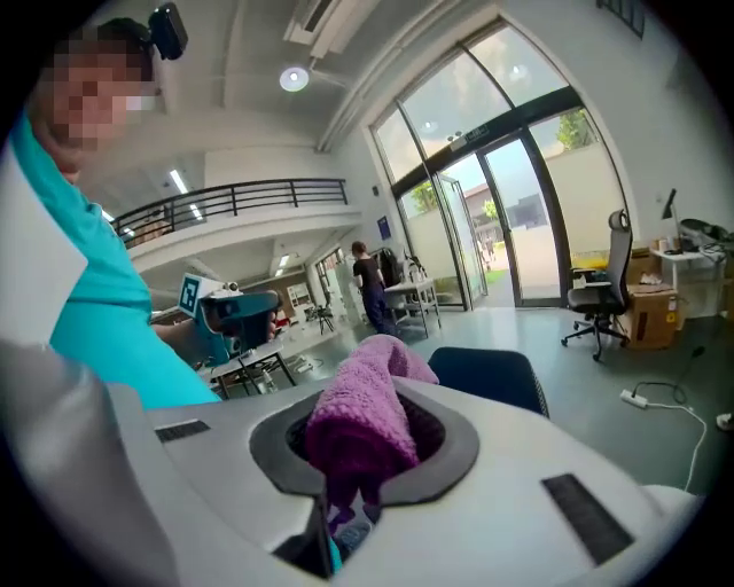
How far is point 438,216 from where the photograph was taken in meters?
2.883

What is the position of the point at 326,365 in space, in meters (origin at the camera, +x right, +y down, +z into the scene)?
(-0.636, 1.124, 2.413)

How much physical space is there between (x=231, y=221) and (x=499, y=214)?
4.346 m

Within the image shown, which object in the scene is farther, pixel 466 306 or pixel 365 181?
pixel 365 181

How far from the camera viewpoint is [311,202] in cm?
363.9

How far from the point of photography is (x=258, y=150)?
294.7cm

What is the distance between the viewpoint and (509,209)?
75.03 inches

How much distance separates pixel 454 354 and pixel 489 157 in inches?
115.53

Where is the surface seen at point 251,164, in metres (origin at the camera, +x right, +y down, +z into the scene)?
(-2.590, -2.775, 2.876)

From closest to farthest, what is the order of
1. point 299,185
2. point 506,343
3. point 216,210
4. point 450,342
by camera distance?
1. point 506,343
2. point 450,342
3. point 216,210
4. point 299,185

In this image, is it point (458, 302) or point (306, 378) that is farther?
point (458, 302)

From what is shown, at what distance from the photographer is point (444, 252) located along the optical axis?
3009 millimetres

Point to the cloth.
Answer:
[365, 431]

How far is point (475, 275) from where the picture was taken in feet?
9.721

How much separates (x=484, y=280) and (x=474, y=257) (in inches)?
19.06

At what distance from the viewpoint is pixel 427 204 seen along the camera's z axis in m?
2.994

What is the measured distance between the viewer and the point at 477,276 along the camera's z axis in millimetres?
3014

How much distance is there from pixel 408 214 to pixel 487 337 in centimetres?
272.2
